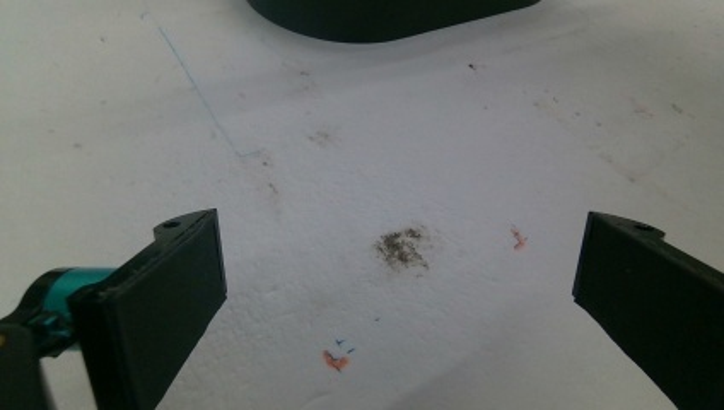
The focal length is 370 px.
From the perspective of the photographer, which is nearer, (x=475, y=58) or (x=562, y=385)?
(x=562, y=385)

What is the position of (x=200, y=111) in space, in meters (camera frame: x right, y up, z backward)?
(-0.086, 0.050, -0.196)

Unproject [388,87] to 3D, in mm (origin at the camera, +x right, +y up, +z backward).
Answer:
(16, 73, -229)

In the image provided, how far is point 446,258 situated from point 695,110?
9.44 inches

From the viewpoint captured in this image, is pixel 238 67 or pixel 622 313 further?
pixel 238 67

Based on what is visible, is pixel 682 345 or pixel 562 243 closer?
pixel 682 345

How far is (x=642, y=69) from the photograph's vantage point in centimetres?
28.6

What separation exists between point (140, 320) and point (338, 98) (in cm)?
17.8

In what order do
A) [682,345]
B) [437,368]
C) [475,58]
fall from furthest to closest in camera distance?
[475,58] → [437,368] → [682,345]

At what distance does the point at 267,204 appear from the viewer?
0.548 feet

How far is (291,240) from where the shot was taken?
0.158 metres

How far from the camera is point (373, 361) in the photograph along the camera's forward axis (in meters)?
0.134

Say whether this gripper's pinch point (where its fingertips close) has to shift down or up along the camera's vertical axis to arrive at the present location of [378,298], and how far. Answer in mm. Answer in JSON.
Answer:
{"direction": "down", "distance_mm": 30}

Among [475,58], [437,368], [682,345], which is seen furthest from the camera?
[475,58]

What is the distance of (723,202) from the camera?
0.682 ft

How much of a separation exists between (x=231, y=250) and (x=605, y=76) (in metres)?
0.287

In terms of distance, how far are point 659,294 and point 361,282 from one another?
0.325 feet

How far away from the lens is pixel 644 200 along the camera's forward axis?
0.201 meters

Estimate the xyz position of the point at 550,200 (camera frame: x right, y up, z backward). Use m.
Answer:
(0.098, 0.002, -0.191)

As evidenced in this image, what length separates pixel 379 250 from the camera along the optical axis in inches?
6.34

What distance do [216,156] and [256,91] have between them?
2.09 inches

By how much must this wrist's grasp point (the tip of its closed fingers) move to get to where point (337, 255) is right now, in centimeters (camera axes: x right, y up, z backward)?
(-2.0, -1.4, -4.3)

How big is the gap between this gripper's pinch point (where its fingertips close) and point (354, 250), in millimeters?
49

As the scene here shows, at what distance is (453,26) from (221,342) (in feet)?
0.891

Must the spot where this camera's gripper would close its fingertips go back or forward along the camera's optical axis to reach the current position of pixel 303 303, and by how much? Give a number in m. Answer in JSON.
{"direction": "forward", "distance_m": 0.030}

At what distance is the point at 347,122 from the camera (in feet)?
0.675

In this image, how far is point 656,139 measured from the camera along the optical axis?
23.5 centimetres
